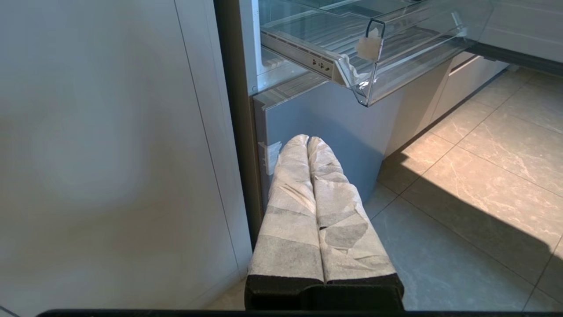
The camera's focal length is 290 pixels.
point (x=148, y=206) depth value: 0.63m
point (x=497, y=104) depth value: 1.96m
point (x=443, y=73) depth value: 1.37m
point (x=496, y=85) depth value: 2.13m
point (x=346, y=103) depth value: 0.77m
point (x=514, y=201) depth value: 1.38m
